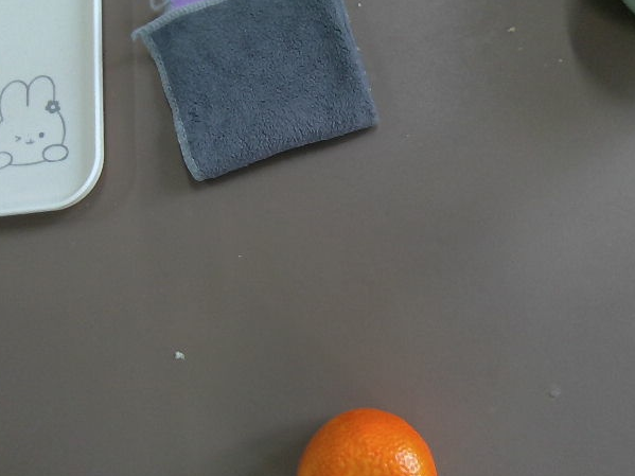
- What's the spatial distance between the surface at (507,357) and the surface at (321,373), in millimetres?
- roughly 108 mm
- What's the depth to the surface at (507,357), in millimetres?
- Approximately 280 mm.
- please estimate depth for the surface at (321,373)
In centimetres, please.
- Close to 29 cm.
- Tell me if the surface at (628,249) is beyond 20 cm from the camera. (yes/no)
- Yes
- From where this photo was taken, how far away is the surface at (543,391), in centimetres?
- About 27 cm.
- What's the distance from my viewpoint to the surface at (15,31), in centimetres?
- I'd estimate 36 cm.
